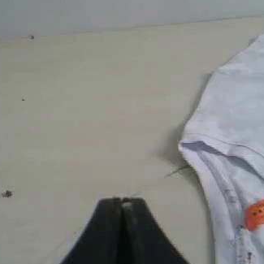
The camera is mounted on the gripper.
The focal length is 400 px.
**Question:** How far do the arm's fingertips sit from the collar at (208,156) in cm?
**Answer:** 28.8

